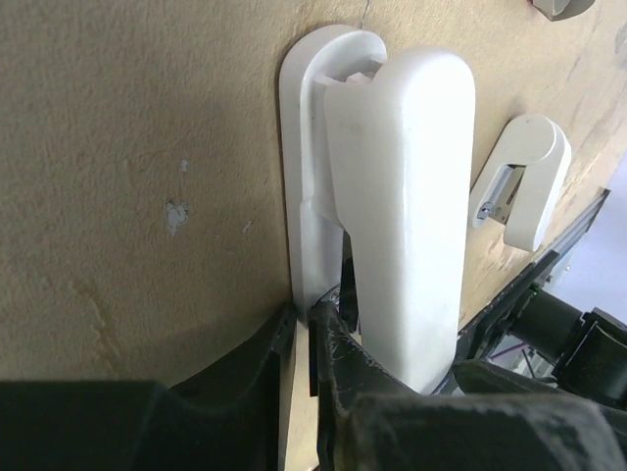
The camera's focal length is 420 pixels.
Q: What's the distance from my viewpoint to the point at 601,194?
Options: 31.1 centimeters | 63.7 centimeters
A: 63.7 centimeters
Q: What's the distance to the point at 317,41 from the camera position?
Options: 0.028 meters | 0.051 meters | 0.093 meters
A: 0.093 meters
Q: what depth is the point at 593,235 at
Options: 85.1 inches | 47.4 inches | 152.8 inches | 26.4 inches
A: 26.4 inches
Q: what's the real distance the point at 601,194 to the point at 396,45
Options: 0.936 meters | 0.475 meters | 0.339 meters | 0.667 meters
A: 0.667 meters
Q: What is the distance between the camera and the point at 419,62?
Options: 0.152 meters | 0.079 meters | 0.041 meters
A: 0.079 meters
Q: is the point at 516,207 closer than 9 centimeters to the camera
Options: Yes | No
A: No
